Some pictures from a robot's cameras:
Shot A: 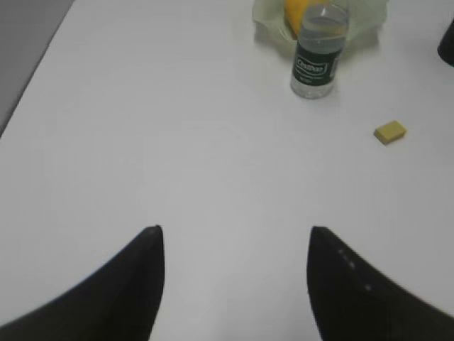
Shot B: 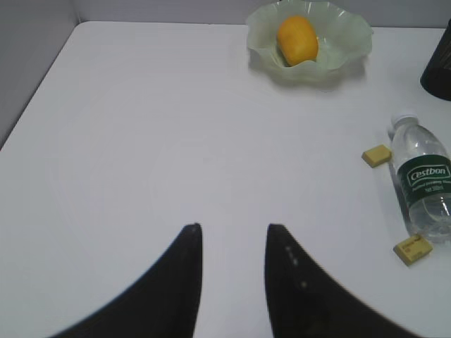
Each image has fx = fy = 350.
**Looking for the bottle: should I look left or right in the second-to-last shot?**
Right

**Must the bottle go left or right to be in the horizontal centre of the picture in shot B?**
Left

